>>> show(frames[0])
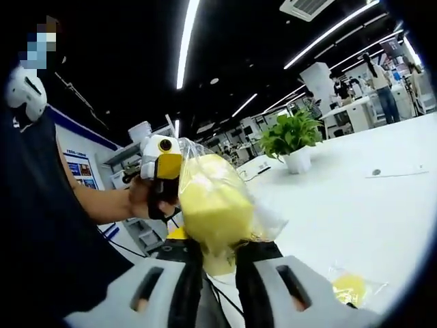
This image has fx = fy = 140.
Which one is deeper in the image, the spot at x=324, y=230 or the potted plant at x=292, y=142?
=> The potted plant at x=292, y=142.
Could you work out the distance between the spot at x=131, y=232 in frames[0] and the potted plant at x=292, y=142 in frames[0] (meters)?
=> Roughly 2.58 meters.
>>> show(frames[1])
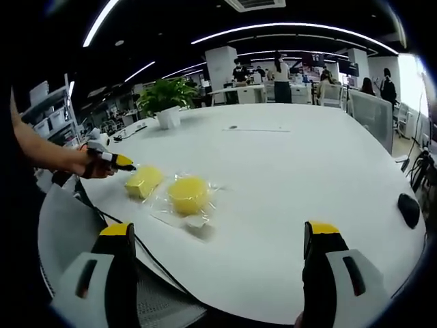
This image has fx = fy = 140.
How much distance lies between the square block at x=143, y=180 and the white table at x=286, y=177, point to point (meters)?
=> Roughly 0.35 meters.
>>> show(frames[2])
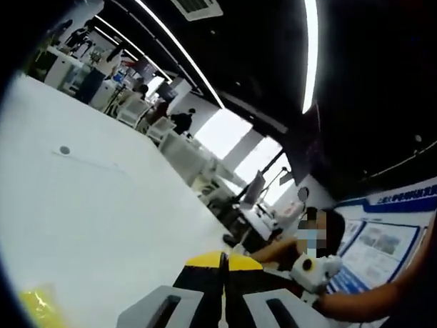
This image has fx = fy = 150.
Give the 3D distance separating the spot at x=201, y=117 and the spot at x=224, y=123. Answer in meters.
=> Roughly 0.96 meters.
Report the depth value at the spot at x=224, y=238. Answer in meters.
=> Roughly 0.59 meters.
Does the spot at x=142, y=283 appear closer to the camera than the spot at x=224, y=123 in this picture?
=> Yes.
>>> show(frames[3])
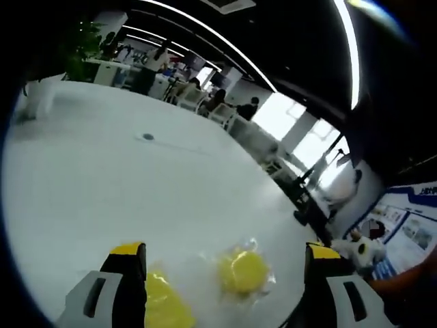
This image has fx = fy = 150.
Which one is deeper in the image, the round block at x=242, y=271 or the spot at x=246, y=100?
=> The spot at x=246, y=100.
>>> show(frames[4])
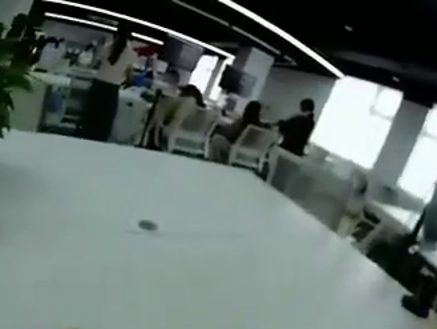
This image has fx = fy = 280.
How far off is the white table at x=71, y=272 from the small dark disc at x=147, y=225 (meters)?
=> Roughly 0.22 meters.
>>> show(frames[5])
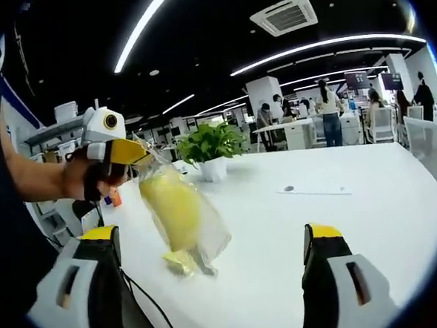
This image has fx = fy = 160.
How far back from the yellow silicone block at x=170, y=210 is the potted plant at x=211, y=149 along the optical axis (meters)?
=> Roughly 0.69 meters.
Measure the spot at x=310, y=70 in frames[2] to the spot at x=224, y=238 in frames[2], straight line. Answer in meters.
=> Roughly 1.92 meters.
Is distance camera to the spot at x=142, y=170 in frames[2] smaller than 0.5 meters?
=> No.
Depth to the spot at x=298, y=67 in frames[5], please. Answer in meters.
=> Roughly 4.24 meters.
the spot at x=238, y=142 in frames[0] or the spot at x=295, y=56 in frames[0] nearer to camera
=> The spot at x=295, y=56 in frames[0].
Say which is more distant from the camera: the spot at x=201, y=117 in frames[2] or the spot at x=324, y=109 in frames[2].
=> The spot at x=201, y=117 in frames[2].
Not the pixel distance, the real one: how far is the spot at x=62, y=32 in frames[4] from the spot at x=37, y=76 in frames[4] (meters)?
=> Roughly 3.46 meters.
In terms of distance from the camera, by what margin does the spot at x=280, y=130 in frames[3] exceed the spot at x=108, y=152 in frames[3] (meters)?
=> Roughly 4.34 meters.
